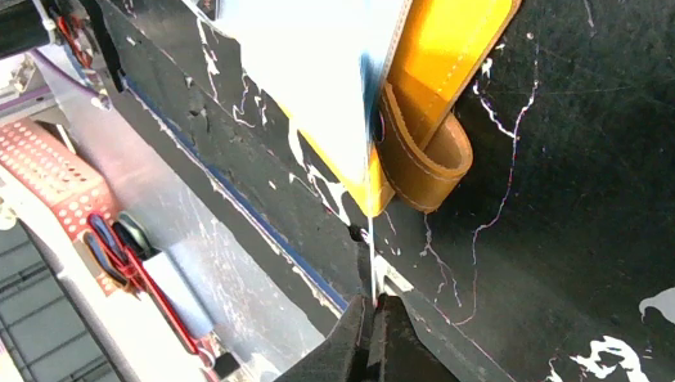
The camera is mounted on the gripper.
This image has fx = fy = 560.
Query: Checking: how far is the spot at pixel (606, 220) from my camera right now in inches?
Result: 4.6in
Query: Looking at this photo, is the spot at pixel (142, 76) or the spot at pixel (378, 75) farther from where the picture was taken?
Result: The spot at pixel (142, 76)
Query: Quick one: depth of the spot at pixel (490, 49) in inches?
Result: 4.7in
Query: camera to the spot at pixel (85, 323) longer than camera to the spot at pixel (156, 31)?
Result: Yep
Query: Find the distance between the spot at pixel (363, 251) and the camera. In inches, please.
Result: 8.9in
